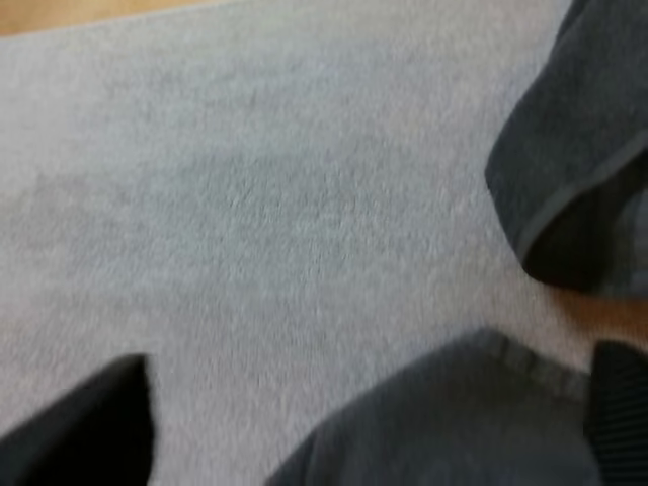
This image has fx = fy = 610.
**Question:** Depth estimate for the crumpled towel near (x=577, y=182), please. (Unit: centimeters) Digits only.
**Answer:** 30.0

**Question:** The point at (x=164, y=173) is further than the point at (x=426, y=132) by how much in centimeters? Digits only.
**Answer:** 8.1

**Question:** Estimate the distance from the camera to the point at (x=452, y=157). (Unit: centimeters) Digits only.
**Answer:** 37.0

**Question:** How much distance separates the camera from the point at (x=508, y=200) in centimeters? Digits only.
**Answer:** 31.0

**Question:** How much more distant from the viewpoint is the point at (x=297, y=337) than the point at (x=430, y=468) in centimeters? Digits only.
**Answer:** 8.0

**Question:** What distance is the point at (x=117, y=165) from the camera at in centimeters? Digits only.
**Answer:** 48.6

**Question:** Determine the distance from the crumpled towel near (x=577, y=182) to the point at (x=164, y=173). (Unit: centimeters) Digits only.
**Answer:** 29.4

